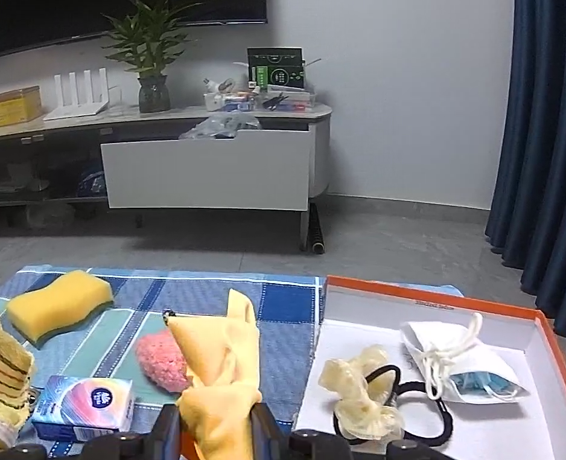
### How far are the orange-rimmed tray seen at (528,427) and the pink puff seen at (161,360) from each other, in inches? A rough figure will do. Return JSON.
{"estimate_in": 12}

### Estimate how far from the lens the white drawstring pouch seen at (457,360) is. Report lengths in inches. A rough figure will do. Return JSON.
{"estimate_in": 13}

### distance camera the orange knotted cloth seen at (226,385)
Report lengths in inches. A rough figure will do. Return JSON.
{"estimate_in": 5}

### Depth to the cream scrunchie seen at (360,398), please. Report lengths in inches. A rough figure will do. Return JSON.
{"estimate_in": 11}

### Need to know if the spot at (192,148) is further from the camera than the tissue pack seen at (82,406). Return JSON.
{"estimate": true}

### depth of the spot at (410,253)
Report lengths in inches. A rough figure will do. Return JSON.
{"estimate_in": 60}

### how far away is the pink puff seen at (161,360) from the camera in this shot
Report lengths in inches. A rough figure will do. Return JSON.
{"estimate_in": 13}

### Hey, which is nearer the camera, the spot at (391,213) or the orange-rimmed tray seen at (528,427)? Return JSON.
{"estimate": "orange-rimmed tray seen at (528,427)"}

